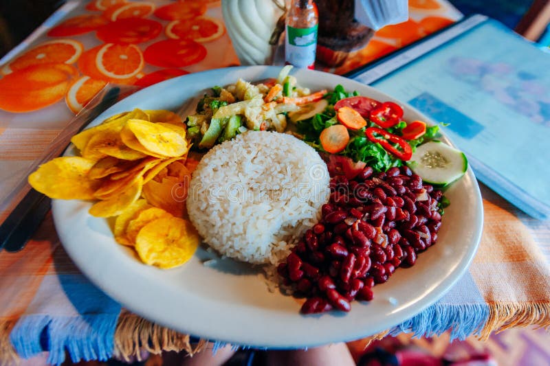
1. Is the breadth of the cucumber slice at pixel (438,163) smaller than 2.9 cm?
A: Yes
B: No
B
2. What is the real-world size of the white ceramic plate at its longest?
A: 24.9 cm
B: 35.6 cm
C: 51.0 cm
A
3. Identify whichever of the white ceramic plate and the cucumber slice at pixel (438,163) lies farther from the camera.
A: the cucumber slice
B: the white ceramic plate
A
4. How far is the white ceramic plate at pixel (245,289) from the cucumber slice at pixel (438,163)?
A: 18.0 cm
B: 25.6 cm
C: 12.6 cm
A
